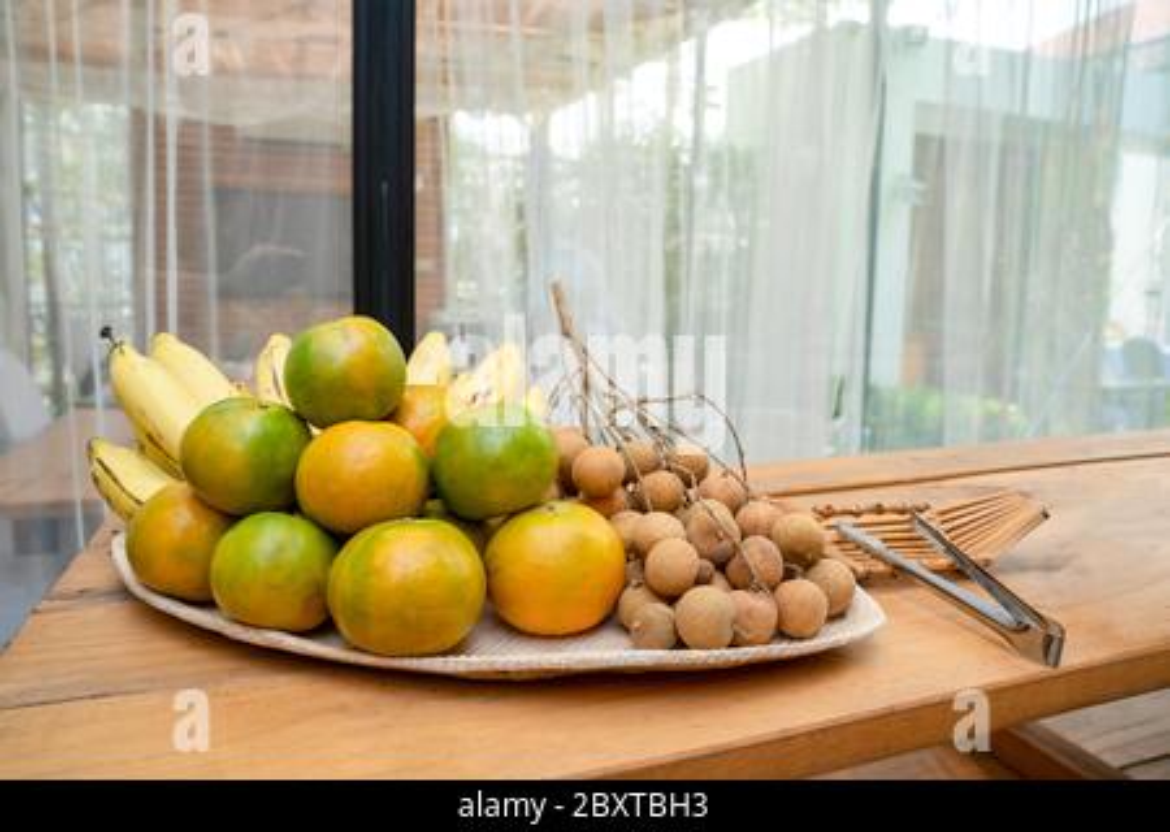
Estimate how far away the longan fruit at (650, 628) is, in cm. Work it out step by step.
Opposite edges: (629, 630), (676, 630)
Physical span ≈ 2.4 cm
Apparent span = 676 − 629 = 47 px
Focal length ≈ 870 px
Depth = focal length × physical span / apparent span = 870 × 2.4 / 47 = 44.4 cm
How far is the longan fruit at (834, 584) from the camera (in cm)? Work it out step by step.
Opposite edges: (817, 561), (845, 613)
Physical span ≈ 3.4 cm
Apparent span = √((845 − 817)² + (613 − 561)²) = 59 px
Depth = focal length × physical span / apparent span = 870 × 3.4 / 59 = 50.1 cm
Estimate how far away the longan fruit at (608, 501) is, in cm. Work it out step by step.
Opposite edges: (587, 505), (627, 493)
Physical span ≈ 2.7 cm
Apparent span = √((627 − 587)² + (505 − 493)²) = 42 px
Depth = focal length × physical span / apparent span = 870 × 2.7 / 42 = 55.9 cm
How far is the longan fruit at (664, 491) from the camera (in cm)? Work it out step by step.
Opposite edges: (636, 489), (686, 489)
Physical span ≈ 3.1 cm
Apparent span = 686 − 636 = 50 px
Depth = focal length × physical span / apparent span = 870 × 3.1 / 50 = 53.9 cm
